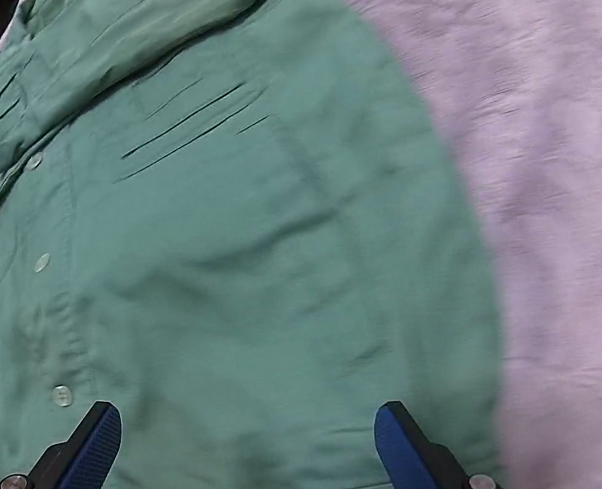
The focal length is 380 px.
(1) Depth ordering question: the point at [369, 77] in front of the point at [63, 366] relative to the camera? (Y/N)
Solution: Y
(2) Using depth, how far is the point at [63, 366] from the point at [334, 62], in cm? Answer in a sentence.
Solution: The estimated distance from the point at [334, 62] to the point at [63, 366] is 26.4 cm.
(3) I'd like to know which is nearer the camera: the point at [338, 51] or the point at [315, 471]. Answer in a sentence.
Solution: The nearer to the camera, of the point at [338, 51] and the point at [315, 471], is the point at [315, 471].
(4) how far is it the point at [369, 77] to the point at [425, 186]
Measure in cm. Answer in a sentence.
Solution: The real-world distance between the point at [369, 77] and the point at [425, 186] is approximately 6.5 cm.
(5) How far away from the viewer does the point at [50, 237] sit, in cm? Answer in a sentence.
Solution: The distance from the camera to the point at [50, 237] comes out to 25.7 cm.
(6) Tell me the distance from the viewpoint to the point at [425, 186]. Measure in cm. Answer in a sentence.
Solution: From the lens, the point at [425, 186] is about 17.6 cm away.
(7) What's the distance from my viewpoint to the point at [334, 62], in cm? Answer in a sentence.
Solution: The depth at the point at [334, 62] is 19.5 cm.
